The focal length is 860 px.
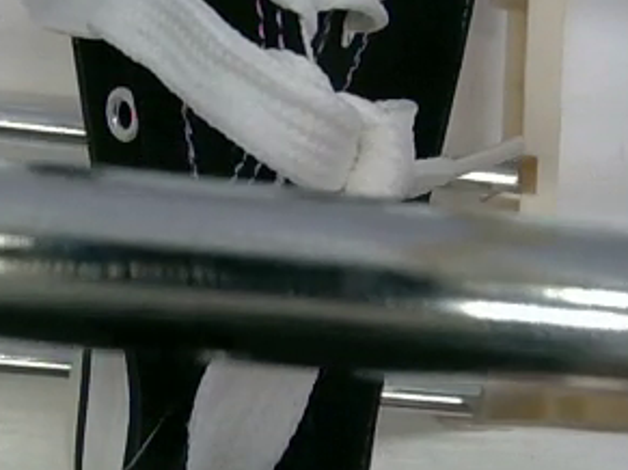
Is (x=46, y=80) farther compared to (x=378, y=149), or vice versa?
(x=46, y=80)

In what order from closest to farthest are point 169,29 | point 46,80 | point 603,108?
1. point 169,29
2. point 46,80
3. point 603,108

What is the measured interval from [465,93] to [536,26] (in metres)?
0.031

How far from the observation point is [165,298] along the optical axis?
0.242 ft

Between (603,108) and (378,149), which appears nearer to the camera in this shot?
(378,149)

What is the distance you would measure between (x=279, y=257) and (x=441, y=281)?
1.5 centimetres

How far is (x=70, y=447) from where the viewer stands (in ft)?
0.695

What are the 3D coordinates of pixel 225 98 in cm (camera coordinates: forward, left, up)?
(10.8, 1.1, 1.7)

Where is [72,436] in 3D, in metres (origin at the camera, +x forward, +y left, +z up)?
(0.207, 0.061, -0.051)

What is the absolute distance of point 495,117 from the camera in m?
0.256

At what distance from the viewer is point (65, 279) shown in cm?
7.1

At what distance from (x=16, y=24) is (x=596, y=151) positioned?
0.171 m

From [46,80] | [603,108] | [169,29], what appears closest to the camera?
[169,29]

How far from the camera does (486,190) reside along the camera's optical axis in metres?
0.224

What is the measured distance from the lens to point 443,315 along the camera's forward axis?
0.078 m

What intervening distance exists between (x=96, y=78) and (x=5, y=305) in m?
0.059

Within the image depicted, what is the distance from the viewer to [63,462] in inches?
8.40

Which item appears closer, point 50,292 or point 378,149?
point 50,292

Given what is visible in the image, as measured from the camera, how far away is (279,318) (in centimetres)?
7.6

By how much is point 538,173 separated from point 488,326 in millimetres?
149

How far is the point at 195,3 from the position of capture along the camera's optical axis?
110 mm

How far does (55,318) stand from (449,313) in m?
0.035

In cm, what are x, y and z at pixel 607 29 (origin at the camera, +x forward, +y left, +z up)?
(27.1, -8.8, 6.2)
